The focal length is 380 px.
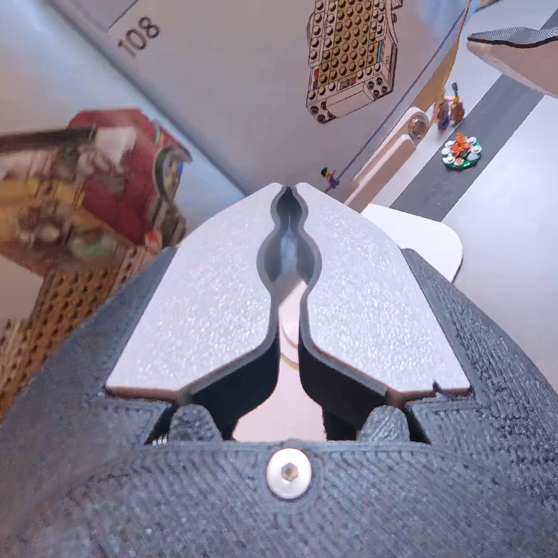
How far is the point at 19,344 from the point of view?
0.124 meters

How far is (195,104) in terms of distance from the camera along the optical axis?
0.126 m

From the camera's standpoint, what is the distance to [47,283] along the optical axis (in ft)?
0.393

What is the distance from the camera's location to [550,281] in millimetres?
257

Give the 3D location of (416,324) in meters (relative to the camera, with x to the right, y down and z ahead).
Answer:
(0.028, 0.008, 0.077)

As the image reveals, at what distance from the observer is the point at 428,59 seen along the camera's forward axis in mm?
161

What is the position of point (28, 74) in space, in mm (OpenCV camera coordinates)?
(-67, -56, 97)

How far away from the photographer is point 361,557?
0.160ft

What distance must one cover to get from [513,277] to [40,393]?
0.951 ft

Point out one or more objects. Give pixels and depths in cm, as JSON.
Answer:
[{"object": "dark strip", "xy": [510, 118], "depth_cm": 31.3}, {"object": "stand", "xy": [387, 159], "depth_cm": 16.2}]

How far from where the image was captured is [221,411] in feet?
0.247

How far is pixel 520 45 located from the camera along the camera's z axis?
129mm
